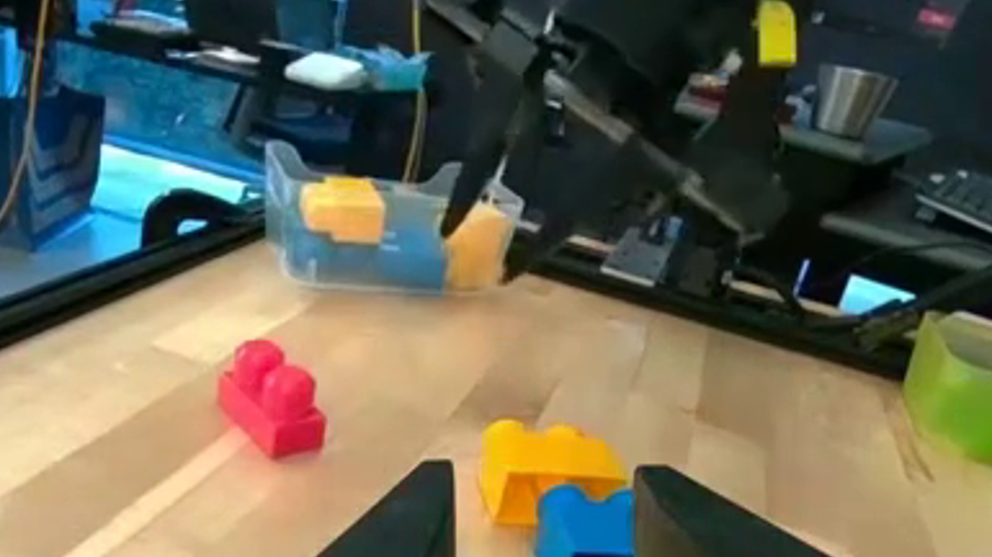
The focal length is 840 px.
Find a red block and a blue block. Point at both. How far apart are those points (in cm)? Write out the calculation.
Red block: pixel (266, 388), depth ≈ 42.8 cm
Blue block: pixel (586, 535), depth ≈ 36.4 cm
Gap in the image plane ≈ 16.5 cm
Depth gap = 42.8 - 36.4 = 6.4 cm
Distance = √(gap in the image plane² + depth gap²) = √(16.5² + 6.4²) = 17.7 cm
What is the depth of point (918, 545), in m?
0.470
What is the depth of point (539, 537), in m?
0.392
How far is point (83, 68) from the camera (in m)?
2.991
